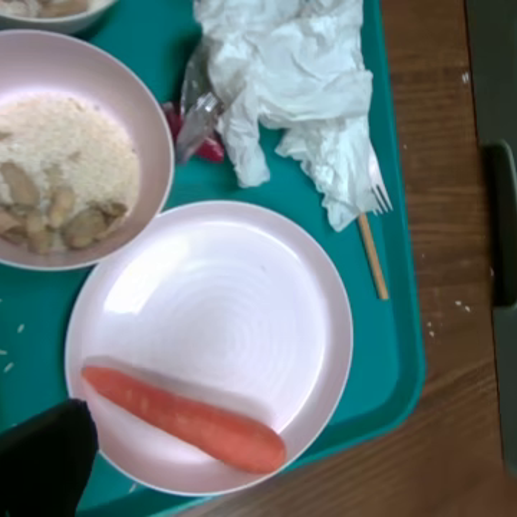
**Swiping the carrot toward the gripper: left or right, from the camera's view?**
Right

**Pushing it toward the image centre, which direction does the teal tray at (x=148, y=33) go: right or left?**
Right

